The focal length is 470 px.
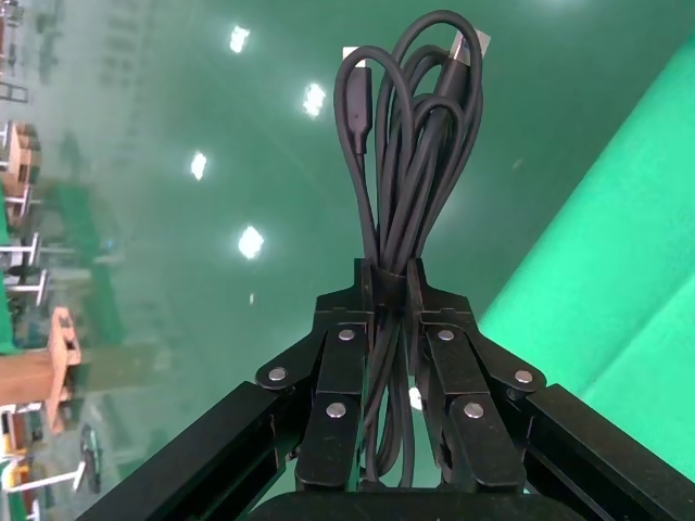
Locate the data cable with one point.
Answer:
(409, 142)

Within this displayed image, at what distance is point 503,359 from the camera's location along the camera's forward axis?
0.112 m

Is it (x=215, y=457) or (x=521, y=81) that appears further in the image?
(x=521, y=81)

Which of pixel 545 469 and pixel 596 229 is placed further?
pixel 596 229

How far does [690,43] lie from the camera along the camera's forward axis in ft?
1.071

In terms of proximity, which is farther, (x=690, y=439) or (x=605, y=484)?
(x=690, y=439)

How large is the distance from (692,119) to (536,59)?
0.453 ft

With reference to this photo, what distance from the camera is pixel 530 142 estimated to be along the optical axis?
0.417 metres

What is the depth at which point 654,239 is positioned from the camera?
0.348 meters

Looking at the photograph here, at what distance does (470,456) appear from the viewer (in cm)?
8.0

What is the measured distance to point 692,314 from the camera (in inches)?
13.07

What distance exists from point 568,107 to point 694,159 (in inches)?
4.14

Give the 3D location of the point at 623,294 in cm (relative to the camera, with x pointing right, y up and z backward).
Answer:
(21.8, -2.7, -36.4)

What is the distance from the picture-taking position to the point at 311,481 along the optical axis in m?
0.077

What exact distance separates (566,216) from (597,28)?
0.152m

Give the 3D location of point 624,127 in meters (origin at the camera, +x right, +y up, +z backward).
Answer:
(0.215, 0.103, -0.358)

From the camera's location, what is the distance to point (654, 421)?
0.350 m

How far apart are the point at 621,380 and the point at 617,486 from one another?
338 millimetres
